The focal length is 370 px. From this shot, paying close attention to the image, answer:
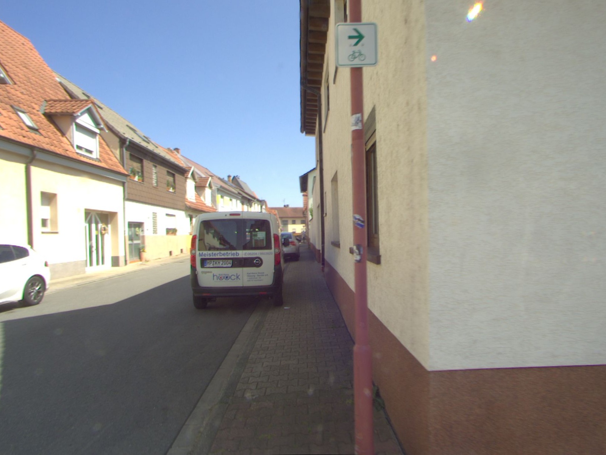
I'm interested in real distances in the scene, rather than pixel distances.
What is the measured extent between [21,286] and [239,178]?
60.4 metres

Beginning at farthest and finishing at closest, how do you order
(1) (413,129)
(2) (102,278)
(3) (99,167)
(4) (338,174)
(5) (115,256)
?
(5) (115,256) > (3) (99,167) > (2) (102,278) > (4) (338,174) > (1) (413,129)

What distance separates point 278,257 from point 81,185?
37.4 ft

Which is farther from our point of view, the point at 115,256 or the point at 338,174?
the point at 115,256

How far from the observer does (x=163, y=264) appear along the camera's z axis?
19299mm

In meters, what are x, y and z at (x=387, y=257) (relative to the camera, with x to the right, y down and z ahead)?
(0.69, 0.24, 3.01)

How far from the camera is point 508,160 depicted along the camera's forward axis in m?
2.04

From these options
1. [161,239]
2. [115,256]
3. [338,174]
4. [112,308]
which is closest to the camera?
[338,174]

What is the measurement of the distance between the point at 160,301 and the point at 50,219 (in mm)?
8023

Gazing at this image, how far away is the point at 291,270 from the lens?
1411cm

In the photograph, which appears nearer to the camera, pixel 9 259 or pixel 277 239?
pixel 277 239

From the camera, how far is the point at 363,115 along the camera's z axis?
2.22 m

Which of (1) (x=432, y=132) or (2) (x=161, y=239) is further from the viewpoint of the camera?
(2) (x=161, y=239)

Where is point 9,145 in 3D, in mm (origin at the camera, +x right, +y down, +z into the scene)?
(-8482, -2289, 11075)

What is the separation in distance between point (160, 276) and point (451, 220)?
12.6 meters

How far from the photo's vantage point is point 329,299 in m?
7.73

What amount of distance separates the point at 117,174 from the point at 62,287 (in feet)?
23.5

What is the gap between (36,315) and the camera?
23.6ft

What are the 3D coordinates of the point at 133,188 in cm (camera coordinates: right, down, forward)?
(-860, -192, 1922)

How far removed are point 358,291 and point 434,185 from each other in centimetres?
259

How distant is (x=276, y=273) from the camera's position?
6980 millimetres

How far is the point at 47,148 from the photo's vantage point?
12.6 m

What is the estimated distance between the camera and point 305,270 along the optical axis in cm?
1388
